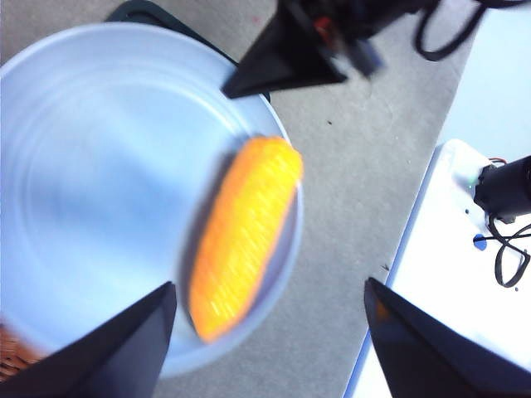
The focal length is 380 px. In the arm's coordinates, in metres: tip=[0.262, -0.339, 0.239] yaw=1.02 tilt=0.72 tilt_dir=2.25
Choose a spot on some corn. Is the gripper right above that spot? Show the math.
Corn: at (245, 233)
Spot straight below the gripper: (217, 306)
Offset right in the picture ≈ 0.016 m
Offset up in the picture ≈ 0.046 m
Picture right, in the arm's axes = (cos(yaw), sin(yaw)) = (cos(1.02), sin(1.02)) = (0.523, 0.852)
Picture up, in the arm's axes = (-sin(yaw), cos(yaw)) = (-0.852, 0.523)
Move = offset right · picture right + offset up · picture up = 0.016 · (0.523, 0.852) + 0.046 · (-0.852, 0.523) = (-0.031, 0.038) m
New position = tip + move = (0.262, -0.339) + (-0.031, 0.038) = (0.231, -0.301) m
Distance to move = √((-0.031)² + 0.038²) = 0.049 m
Lined up (within 0.02 m)? 0.049 ≥ 0.02, so no
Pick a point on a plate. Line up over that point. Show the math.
Plate: at (100, 191)
Spot straight below the gripper: (217, 306)
Offset right in the picture ≈ -0.075 m
Offset up in the picture ≈ 0.067 m
Picture right, in the arm's axes = (cos(yaw), sin(yaw)) = (cos(1.02), sin(1.02)) = (0.523, 0.852)
Picture up, in the arm's axes = (-sin(yaw), cos(yaw)) = (-0.852, 0.523)
Move = offset right · picture right + offset up · picture up = -0.075 · (0.523, 0.852) + 0.067 · (-0.852, 0.523) = (-0.096, -0.029) m
New position = tip + move = (0.262, -0.339) + (-0.096, -0.029) = (0.166, -0.368) m
Distance to move = √((-0.096)² + (-0.029)²) = 0.100 m
Lined up already (within 0.02 m)? 0.100 ≥ 0.02, so no
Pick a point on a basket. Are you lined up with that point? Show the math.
Basket: at (10, 359)
Spot straight below the gripper: (217, 306)
Offset right in the picture ≈ -0.119 m
Offset up in the picture ≈ -0.031 m
Picture right, in the arm's axes = (cos(yaw), sin(yaw)) = (cos(1.02), sin(1.02)) = (0.523, 0.852)
Picture up, in the arm's axes = (-sin(yaw), cos(yaw)) = (-0.852, 0.523)
Move = offset right · picture right + offset up · picture up = -0.119 · (0.523, 0.852) + (-0.031) · (-0.852, 0.523) = (-0.036, -0.118) m
New position = tip + move = (0.262, -0.339) + (-0.036, -0.118) = (0.226, -0.457) m
Distance to move = √((-0.036)² + (-0.118)²) = 0.123 m
Lined up (within 0.02 m)? 0.123 ≥ 0.02, so no
